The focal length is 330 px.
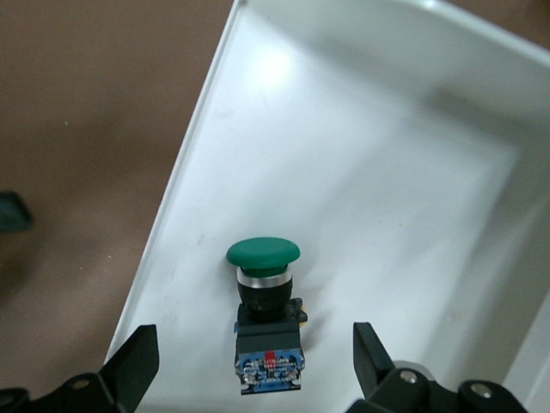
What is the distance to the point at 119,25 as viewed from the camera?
246mm

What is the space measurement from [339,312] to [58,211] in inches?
9.05

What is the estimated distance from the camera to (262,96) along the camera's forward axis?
22.2 cm

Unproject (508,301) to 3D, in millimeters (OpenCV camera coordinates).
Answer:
(139, 56, 198)

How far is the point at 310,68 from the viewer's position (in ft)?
0.730

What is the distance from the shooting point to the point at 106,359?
0.273 m

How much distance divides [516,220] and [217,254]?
198mm

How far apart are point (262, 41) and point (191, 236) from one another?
13.9 centimetres

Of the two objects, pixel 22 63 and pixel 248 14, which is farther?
pixel 22 63

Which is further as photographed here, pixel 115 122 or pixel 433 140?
pixel 115 122

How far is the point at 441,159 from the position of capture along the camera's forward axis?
0.228m

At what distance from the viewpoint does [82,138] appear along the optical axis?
9.98 inches

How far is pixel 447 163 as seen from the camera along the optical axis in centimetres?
22.8

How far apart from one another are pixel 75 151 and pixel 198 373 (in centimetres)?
19.3

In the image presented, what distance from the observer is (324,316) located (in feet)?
0.785

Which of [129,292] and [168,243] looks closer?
[168,243]

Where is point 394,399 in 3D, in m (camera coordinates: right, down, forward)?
(0.033, 0.054, 0.093)

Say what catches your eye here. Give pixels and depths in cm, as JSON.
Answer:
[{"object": "drawer floor", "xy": [369, 172], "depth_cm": 22.9}, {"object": "green-capped button", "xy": [264, 255], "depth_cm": 19.3}]
